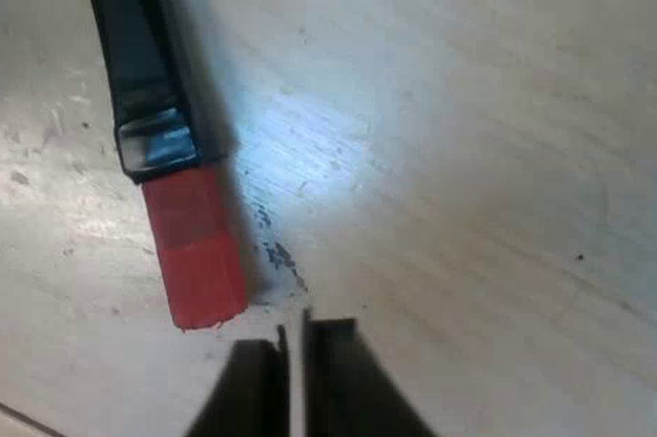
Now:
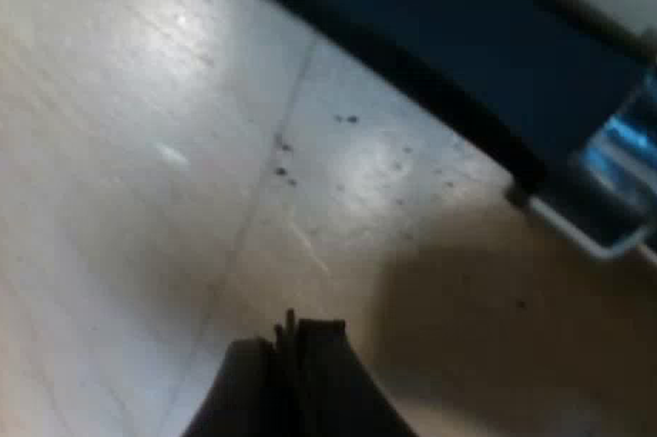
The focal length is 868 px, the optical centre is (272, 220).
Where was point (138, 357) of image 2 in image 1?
out of view
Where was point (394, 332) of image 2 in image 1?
out of view
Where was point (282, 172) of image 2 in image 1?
out of view
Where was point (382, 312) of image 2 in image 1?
out of view
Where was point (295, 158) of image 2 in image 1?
out of view
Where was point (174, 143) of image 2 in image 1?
out of view
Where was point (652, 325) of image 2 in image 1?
out of view
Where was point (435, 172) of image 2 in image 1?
out of view
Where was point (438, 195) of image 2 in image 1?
out of view
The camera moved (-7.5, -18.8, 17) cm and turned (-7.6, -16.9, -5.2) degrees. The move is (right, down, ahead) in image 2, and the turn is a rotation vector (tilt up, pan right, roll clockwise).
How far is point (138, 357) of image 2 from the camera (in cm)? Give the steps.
In image 1: out of view, so can't triangulate
Depth ≈ 16.0 cm
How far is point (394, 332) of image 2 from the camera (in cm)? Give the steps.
In image 1: out of view, so can't triangulate
Depth ≈ 13.6 cm
